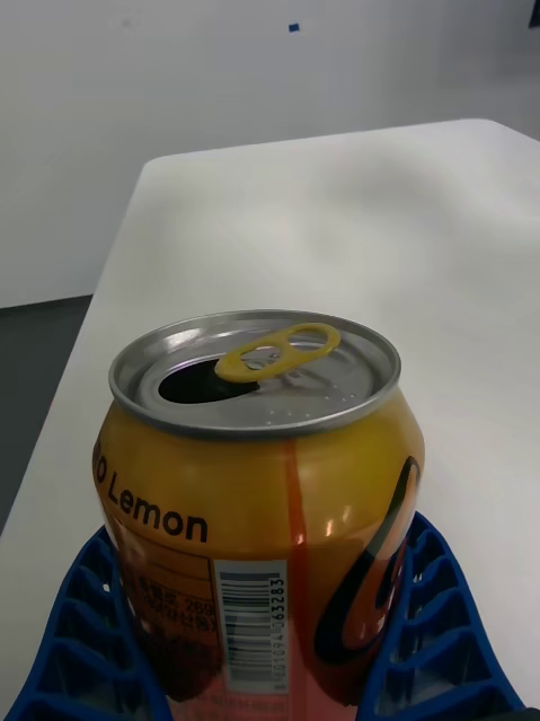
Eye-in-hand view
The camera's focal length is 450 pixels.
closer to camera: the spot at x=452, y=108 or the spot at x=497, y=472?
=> spot at x=497, y=472
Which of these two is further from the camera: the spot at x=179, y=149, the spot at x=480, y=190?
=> spot at x=179, y=149
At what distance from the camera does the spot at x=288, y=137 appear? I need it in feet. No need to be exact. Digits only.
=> 5
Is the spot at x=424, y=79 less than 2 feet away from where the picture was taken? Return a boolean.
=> False
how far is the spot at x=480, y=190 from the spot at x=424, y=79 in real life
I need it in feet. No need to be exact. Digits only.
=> 4
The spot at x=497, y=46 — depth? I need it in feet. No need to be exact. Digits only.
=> 5
